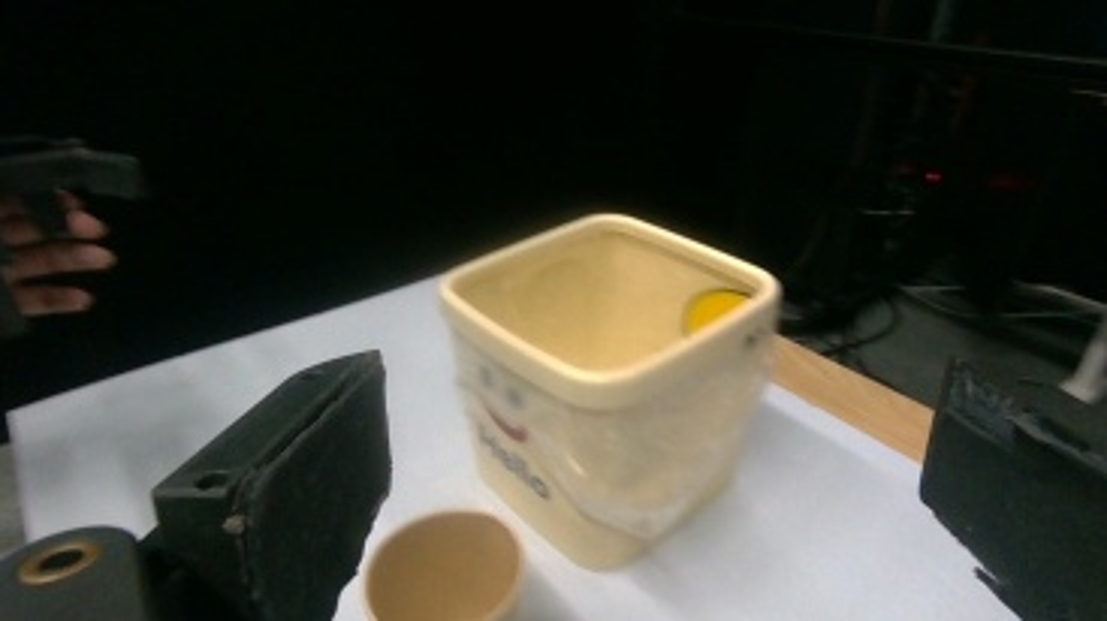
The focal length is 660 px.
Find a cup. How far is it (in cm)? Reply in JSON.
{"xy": [447, 565], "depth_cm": 33.5}
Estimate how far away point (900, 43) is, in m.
1.06
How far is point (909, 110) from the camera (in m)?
1.81
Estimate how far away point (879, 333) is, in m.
1.79
